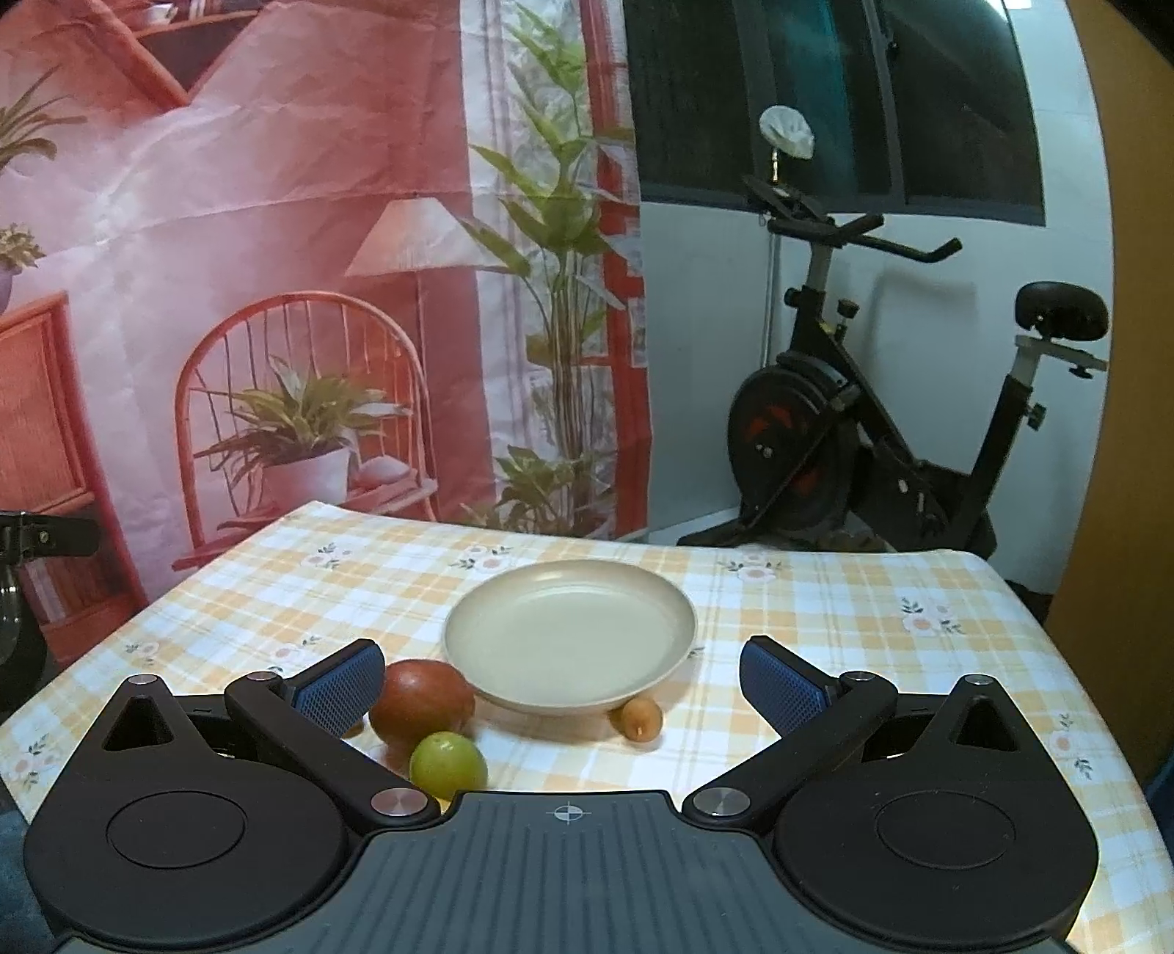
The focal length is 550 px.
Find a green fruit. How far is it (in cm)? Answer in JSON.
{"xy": [446, 763], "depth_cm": 27.6}
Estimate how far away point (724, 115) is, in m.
1.459
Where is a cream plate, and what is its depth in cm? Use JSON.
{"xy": [564, 637], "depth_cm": 43.8}
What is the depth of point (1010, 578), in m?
1.044
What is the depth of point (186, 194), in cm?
53.1
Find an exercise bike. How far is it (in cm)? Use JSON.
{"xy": [817, 448], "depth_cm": 127.1}
